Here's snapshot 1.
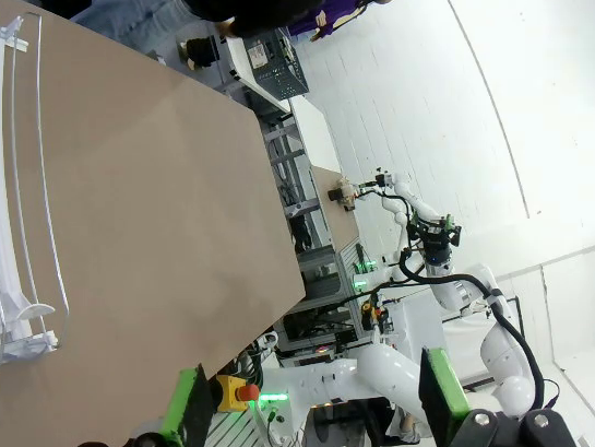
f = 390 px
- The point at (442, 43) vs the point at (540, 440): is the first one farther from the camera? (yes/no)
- Yes
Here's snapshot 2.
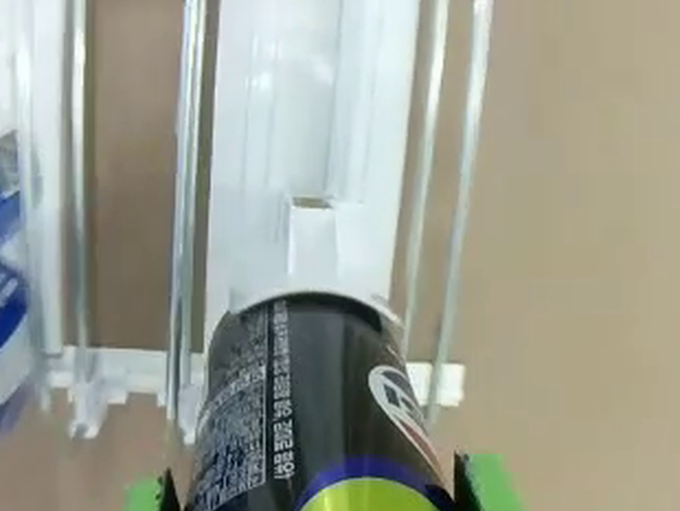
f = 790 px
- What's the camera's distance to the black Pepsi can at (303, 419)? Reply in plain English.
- About 13.7 cm from the camera.
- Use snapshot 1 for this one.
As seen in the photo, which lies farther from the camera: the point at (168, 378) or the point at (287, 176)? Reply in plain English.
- I'd go with the point at (287, 176).
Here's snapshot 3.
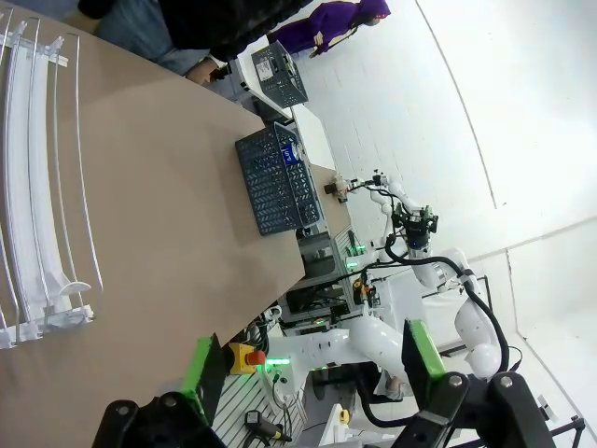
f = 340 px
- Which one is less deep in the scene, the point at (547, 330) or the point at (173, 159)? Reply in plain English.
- Should be the point at (173, 159).
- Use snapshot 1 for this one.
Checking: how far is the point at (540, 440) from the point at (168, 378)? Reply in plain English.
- That's roughly 51.9 cm.
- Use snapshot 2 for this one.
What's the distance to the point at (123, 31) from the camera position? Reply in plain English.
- 24.6 cm, roughly.
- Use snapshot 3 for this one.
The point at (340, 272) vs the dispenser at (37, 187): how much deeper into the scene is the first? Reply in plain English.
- Roughly 229.2 cm farther from the camera.
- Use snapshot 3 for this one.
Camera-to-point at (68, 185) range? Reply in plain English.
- The point at (68, 185) sits about 35.8 cm away.
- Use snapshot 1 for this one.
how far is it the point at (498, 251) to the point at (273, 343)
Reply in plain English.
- Estimated: 381.8 cm.
